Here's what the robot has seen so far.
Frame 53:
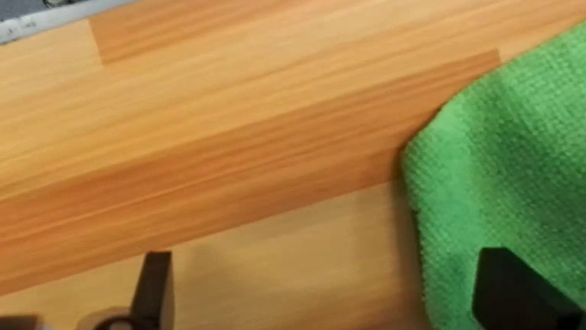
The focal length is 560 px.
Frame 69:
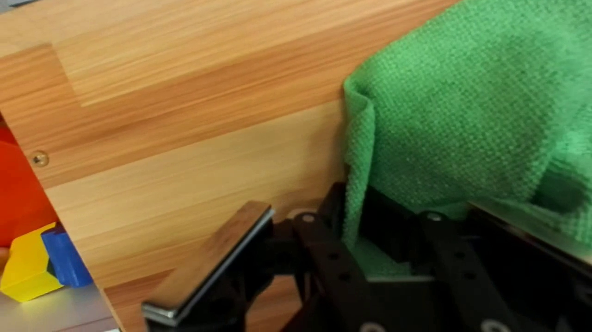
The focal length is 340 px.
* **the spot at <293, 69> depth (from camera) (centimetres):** 15.3
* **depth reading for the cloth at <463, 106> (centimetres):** 13.5
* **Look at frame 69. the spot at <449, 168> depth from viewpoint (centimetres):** 13.7
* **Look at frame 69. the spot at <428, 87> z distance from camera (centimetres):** 14.0
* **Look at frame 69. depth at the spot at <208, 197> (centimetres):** 17.0
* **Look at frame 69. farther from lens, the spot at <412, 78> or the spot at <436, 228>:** spot at <412, 78>
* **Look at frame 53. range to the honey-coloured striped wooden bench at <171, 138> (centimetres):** 17.8
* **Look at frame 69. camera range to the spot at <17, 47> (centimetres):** 14.8
